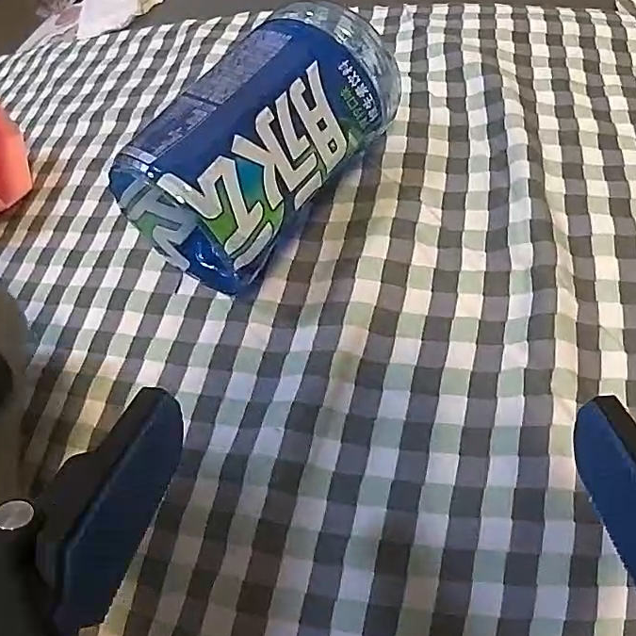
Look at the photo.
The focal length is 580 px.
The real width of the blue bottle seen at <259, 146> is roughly 6.1 centimetres.
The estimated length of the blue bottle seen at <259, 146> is 12.4 centimetres.
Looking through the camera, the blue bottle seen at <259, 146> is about 18.7 centimetres away.
